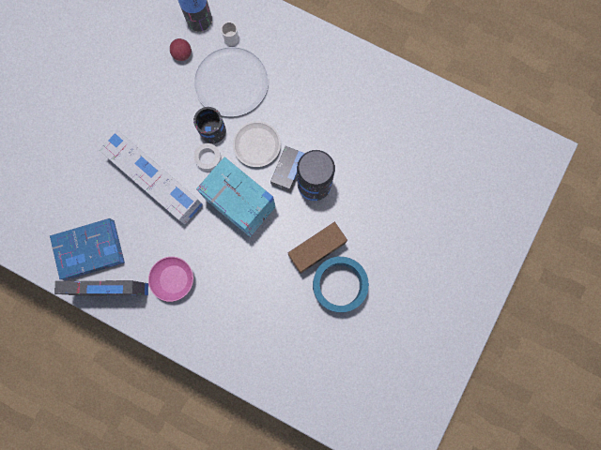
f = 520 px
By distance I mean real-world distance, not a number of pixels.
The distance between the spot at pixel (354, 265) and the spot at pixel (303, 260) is 92 millimeters.
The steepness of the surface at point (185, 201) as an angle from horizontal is 0 deg.
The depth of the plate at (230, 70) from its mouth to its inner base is 8 millimeters.
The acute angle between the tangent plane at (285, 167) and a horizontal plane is 0 deg.
